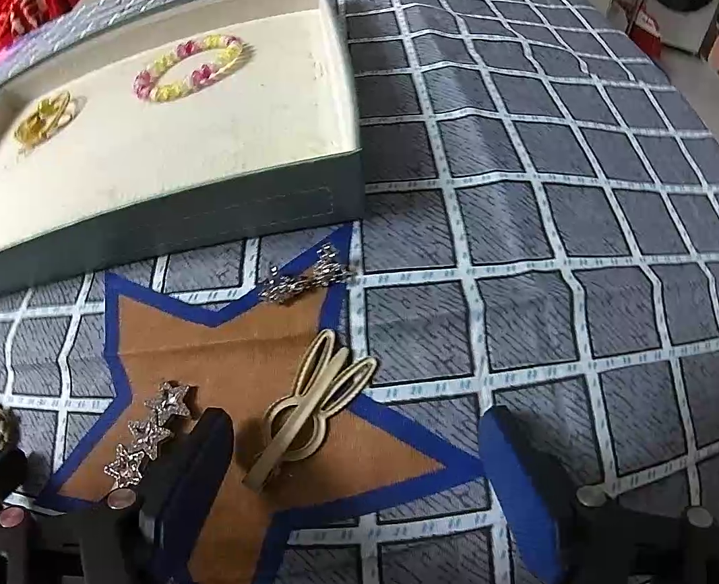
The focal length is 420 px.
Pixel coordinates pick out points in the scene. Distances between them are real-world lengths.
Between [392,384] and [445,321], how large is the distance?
0.028m

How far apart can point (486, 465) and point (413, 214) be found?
9.6cm

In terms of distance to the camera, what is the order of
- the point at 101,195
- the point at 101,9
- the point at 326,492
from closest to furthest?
the point at 326,492, the point at 101,195, the point at 101,9

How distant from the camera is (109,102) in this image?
214 mm

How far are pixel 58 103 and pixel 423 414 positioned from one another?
0.312 m

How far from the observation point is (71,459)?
119mm

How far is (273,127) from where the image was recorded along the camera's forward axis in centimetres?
18.5

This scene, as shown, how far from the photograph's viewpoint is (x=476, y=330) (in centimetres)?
13.4

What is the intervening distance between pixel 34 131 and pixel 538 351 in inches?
13.04

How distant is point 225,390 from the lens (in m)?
0.129

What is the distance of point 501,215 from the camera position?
6.10 inches

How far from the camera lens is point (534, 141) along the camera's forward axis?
17.5 centimetres

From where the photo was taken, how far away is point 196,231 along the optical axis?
14.6 centimetres

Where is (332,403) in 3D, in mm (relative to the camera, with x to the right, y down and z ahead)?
(-8, 35, 126)

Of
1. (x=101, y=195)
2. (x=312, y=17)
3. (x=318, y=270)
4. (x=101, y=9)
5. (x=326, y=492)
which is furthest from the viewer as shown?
(x=101, y=9)

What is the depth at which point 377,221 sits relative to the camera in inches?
6.18

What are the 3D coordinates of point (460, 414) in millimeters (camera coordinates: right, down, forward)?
(31, 38, 122)

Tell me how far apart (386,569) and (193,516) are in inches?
2.34

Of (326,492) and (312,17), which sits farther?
(312,17)

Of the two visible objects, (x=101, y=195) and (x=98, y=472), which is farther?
(x=101, y=195)

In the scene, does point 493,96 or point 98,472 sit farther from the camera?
point 493,96

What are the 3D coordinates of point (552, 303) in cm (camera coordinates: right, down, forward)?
(6.9, 0.4, 13.6)

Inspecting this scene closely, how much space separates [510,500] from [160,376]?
0.388 feet
